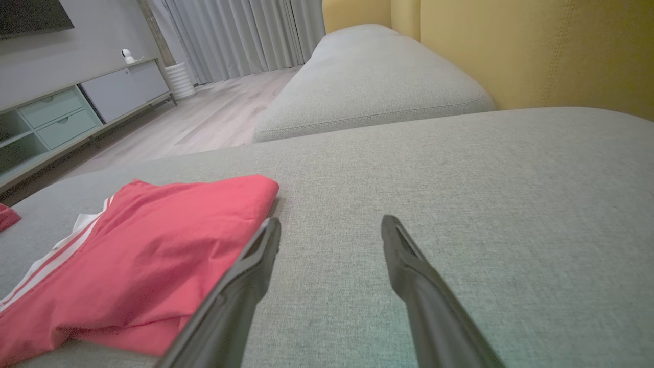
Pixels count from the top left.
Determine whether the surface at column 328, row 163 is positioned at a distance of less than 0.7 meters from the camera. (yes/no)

Yes

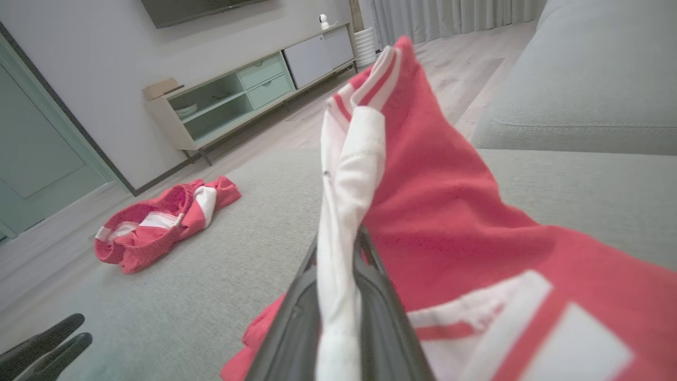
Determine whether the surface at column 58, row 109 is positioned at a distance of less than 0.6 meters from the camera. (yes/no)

No

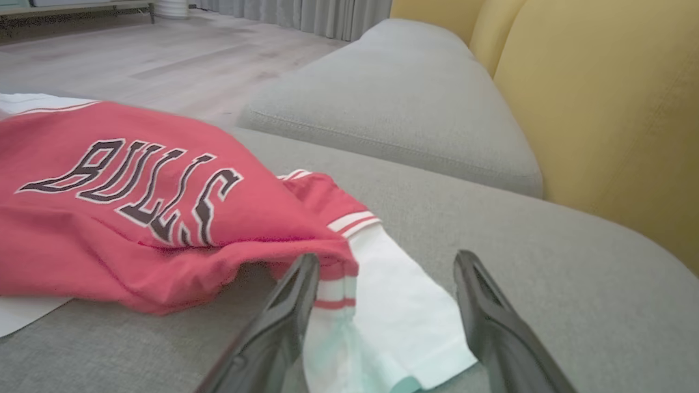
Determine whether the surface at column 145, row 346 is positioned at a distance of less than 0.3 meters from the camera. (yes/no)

Yes

